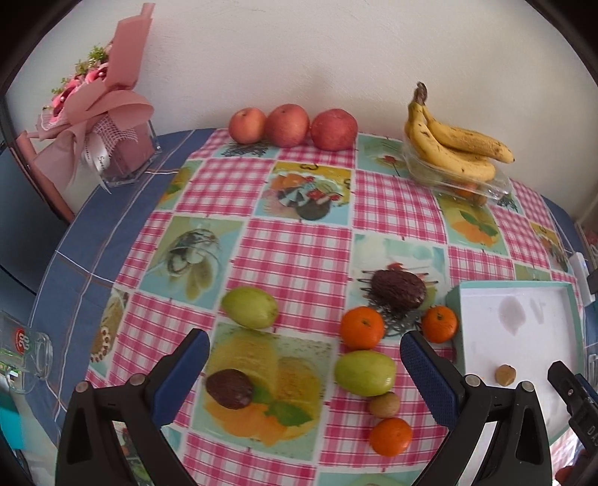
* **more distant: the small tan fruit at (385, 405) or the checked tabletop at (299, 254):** checked tabletop
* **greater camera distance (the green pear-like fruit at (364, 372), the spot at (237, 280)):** spot at (237, 280)
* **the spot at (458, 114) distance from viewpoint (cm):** 28.6
